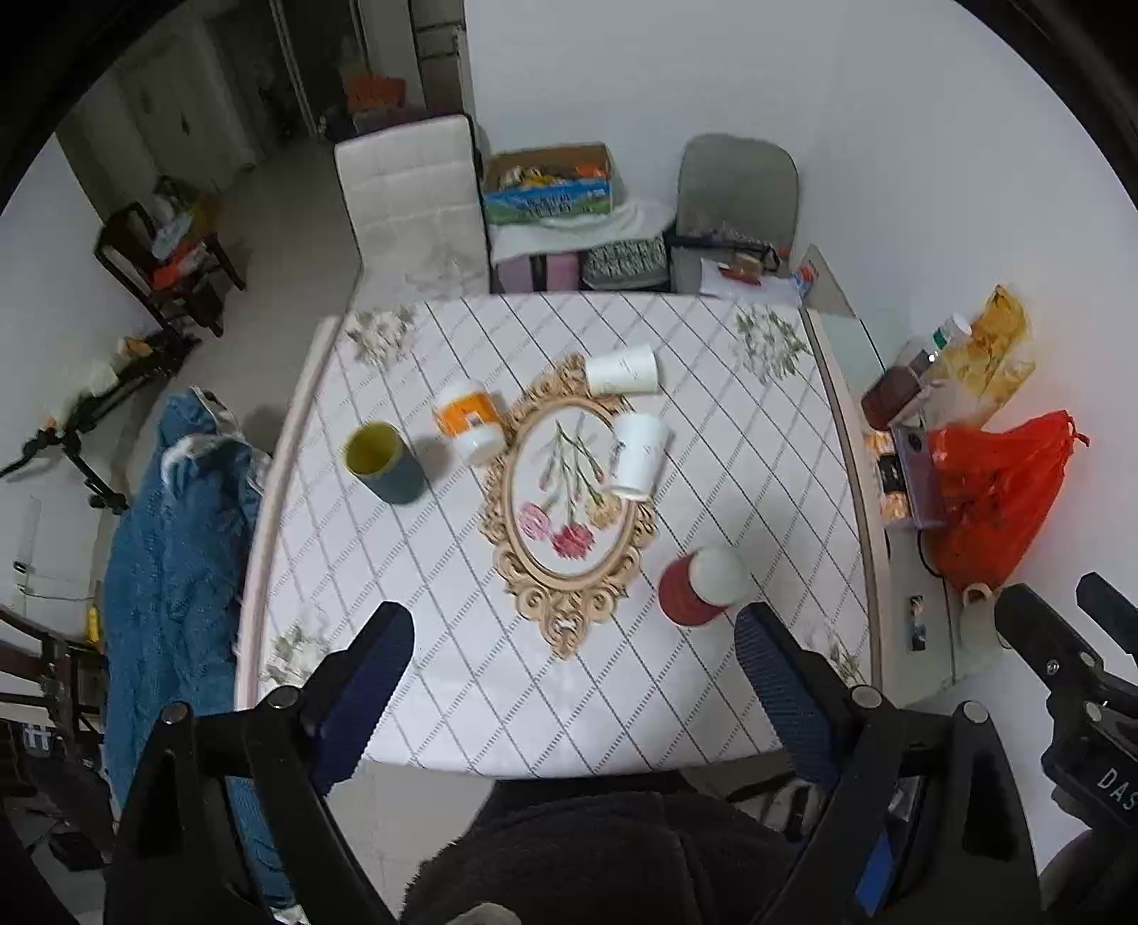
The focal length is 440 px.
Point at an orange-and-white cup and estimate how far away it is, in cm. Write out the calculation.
Position in the image: (468, 419)
Opposite edges: (450, 383), (488, 462)
Size in the image = √((488 - 450)² + (462 - 383)²) = 88 px
Real size ≈ 10.6 cm
Depth = focal length · real size / size in the image = 440 · 10.6 / 88 = 53.0 cm
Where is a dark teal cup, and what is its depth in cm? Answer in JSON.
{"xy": [377, 454], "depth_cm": 46.7}
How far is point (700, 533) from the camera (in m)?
0.51
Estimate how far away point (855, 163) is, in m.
0.69
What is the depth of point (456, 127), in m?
0.82
